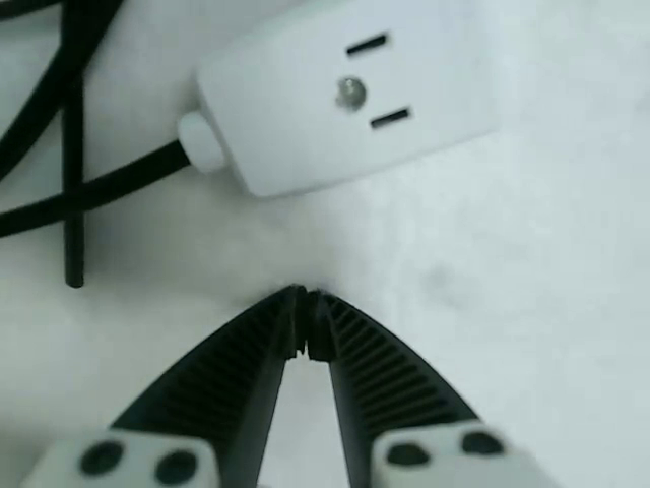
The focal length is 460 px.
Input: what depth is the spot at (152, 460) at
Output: 68 millimeters
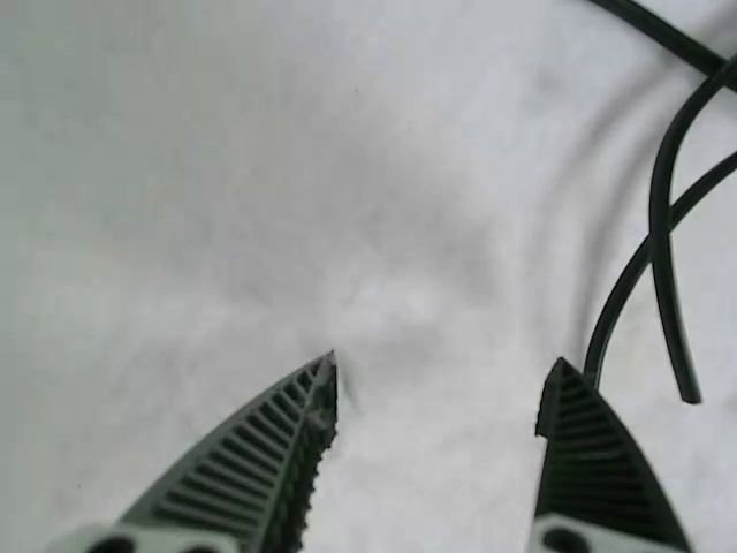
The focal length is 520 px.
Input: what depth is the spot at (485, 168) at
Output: 129 millimeters
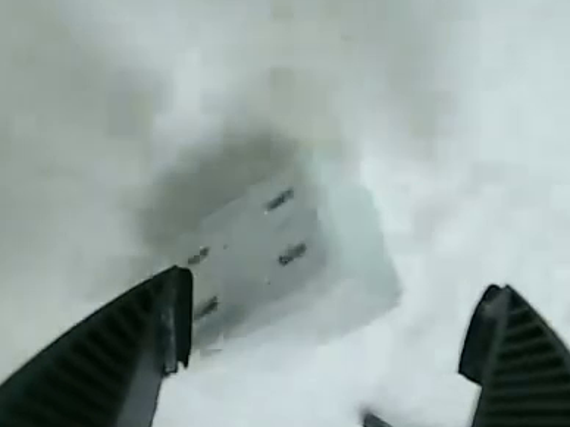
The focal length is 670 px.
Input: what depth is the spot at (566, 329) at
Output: 181 millimeters
